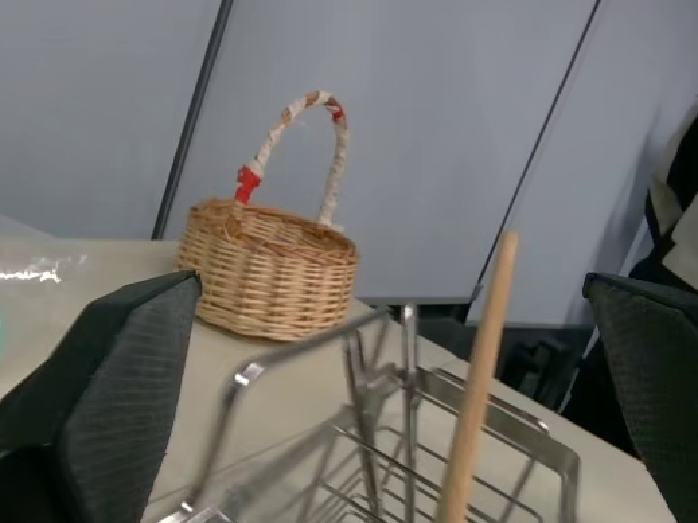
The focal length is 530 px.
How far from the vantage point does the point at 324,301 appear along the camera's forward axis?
0.531 metres

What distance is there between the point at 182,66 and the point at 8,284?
22.34 inches

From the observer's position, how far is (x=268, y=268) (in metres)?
0.494

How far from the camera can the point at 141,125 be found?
828 millimetres

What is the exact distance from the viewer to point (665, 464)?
77 mm

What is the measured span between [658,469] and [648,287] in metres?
0.029

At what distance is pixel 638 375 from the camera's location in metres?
0.084

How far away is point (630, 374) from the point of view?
87mm

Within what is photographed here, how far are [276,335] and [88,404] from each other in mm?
450

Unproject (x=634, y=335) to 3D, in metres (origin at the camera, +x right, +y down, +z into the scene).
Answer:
(0.046, 0.012, 0.086)

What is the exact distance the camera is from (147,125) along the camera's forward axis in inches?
32.81

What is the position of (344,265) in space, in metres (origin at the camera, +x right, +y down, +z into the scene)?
(-0.005, 0.004, 0.548)

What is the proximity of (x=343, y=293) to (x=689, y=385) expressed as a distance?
0.490 metres

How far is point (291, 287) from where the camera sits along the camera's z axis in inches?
19.85

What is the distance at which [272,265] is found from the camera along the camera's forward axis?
19.48 inches

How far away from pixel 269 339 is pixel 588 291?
17.56 inches

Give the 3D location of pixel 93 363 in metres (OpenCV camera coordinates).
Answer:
(-0.031, 0.012, 0.063)

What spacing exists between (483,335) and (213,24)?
84.0cm
